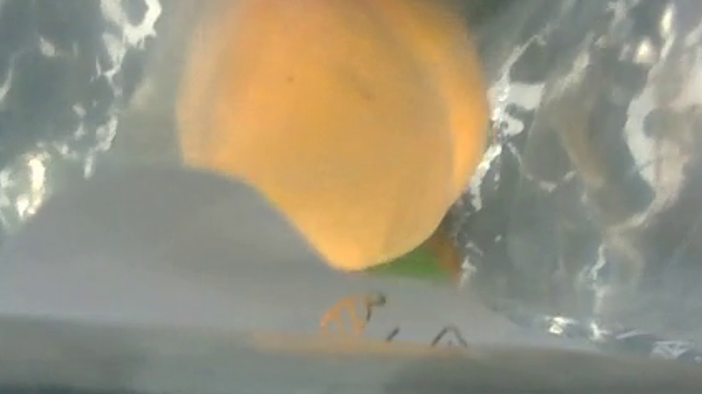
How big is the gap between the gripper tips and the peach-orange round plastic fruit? 1.9 inches.
